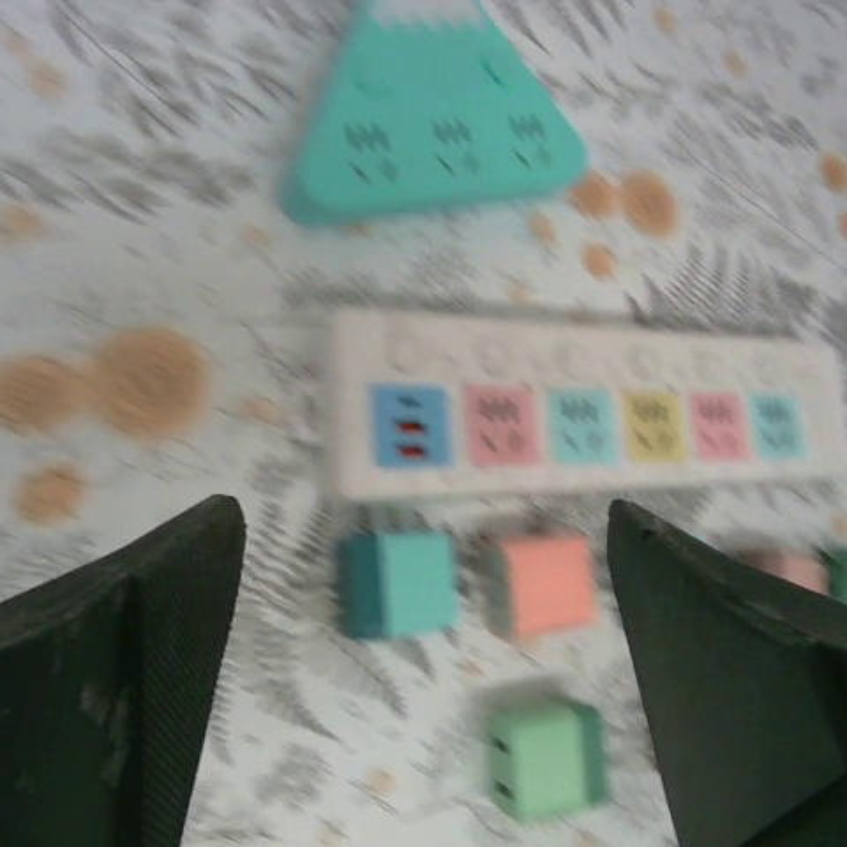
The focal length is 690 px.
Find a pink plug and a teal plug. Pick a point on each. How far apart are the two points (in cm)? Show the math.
Pink plug: at (542, 586), depth ≈ 29.7 cm
Teal plug: at (396, 583), depth ≈ 27.2 cm
Gap across the image ≈ 6.3 cm
Depth gap = 29.7 - 27.2 = 2.5 cm
Straight-line distance = √(gap across the image² + depth gap²) = √(6.3² + 2.5²) = 6.8 cm
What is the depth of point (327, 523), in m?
0.293
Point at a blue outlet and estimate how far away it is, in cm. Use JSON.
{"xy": [408, 424], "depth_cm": 28.2}
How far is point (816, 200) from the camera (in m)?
0.459
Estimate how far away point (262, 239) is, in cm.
30.3
